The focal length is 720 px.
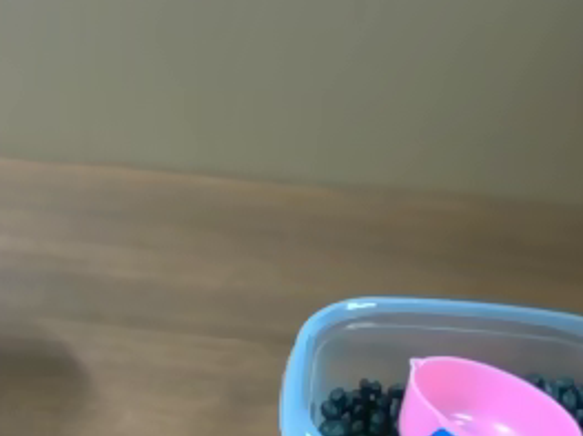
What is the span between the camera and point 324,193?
2.033 ft

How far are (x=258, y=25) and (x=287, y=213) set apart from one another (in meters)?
0.15

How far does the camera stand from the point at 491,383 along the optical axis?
1.048ft

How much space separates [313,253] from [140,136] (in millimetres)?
207

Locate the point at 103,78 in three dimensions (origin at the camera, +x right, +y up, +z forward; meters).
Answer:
(-0.157, 0.118, 0.615)

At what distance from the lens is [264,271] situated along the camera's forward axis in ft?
1.65

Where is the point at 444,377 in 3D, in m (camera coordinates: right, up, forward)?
(0.068, -0.071, 0.316)

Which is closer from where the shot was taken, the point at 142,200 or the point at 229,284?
the point at 229,284

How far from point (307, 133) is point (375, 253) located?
0.14 m

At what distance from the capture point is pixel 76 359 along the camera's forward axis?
40.6 cm

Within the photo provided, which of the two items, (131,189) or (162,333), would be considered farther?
(131,189)

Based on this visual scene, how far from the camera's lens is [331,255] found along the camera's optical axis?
0.53 metres

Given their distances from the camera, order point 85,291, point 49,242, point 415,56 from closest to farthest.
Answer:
1. point 85,291
2. point 49,242
3. point 415,56

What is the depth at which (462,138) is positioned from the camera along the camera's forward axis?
23.99 inches

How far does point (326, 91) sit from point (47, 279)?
0.27 meters

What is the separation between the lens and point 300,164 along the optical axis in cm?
63.4

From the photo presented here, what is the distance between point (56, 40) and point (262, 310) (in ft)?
1.01

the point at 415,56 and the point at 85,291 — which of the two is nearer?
the point at 85,291

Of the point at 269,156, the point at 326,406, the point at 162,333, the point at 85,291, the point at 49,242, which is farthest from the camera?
the point at 269,156

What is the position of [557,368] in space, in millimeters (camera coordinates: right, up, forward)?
(126, -71, 334)

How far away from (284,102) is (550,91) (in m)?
0.22

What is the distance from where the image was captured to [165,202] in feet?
1.92

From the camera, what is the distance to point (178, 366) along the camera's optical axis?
0.41 metres
